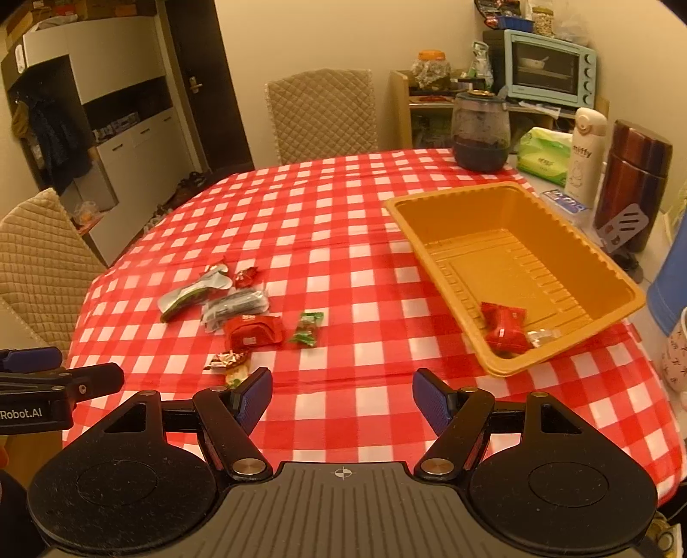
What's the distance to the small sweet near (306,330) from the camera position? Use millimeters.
Approximately 327mm

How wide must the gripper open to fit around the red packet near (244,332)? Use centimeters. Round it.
Approximately 3cm

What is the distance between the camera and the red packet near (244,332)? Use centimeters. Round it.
Approximately 32cm

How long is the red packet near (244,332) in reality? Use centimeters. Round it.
Approximately 6cm

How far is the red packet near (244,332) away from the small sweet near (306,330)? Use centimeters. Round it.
Approximately 7cm

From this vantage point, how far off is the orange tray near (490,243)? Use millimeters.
Approximately 405mm

